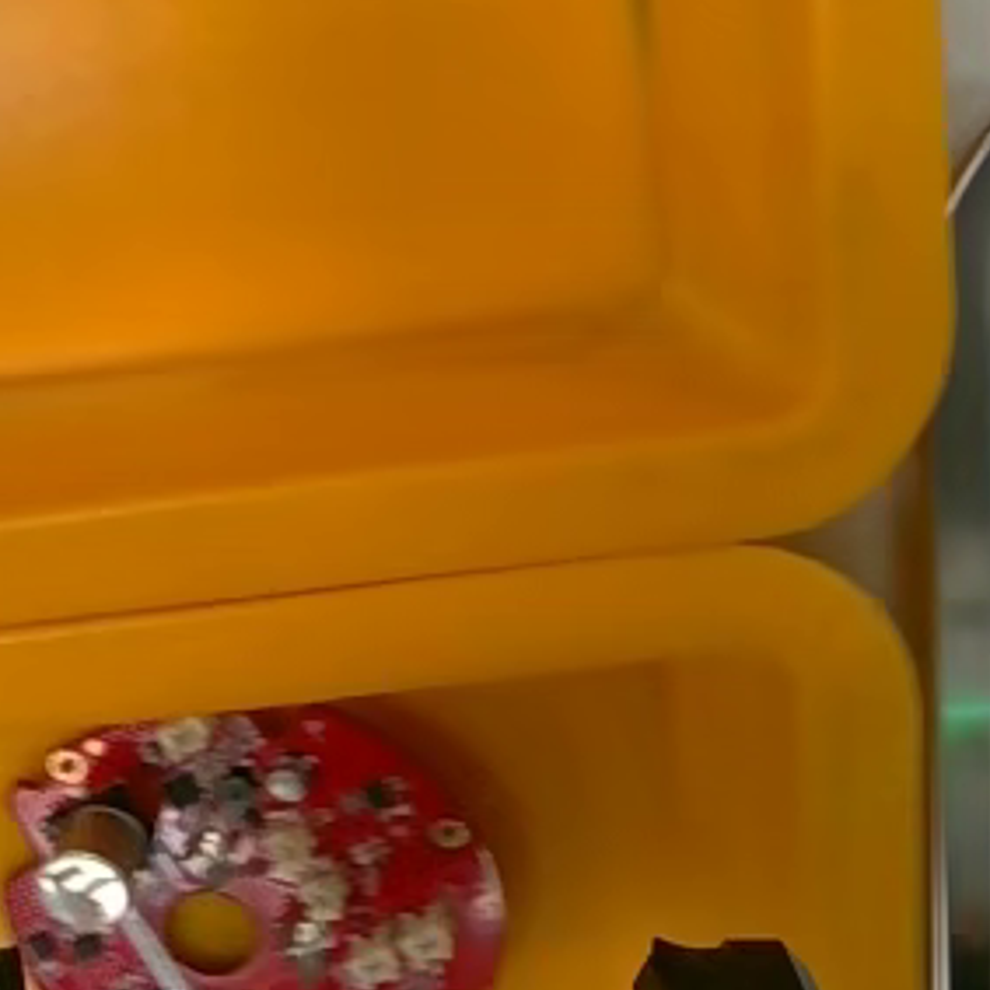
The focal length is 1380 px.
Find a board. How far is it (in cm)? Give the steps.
Pixel: (246, 918)
Opposite edges: (15, 935), (498, 935)
Apparent size = 498 - 15 = 483 px
Real size ≈ 9.0 cm
Depth = focal length · real size / apparent size = 1380 · 9.0 / 483 = 25.7 cm
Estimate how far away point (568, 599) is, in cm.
18.2
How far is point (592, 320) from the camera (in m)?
0.235
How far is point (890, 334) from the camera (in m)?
0.175
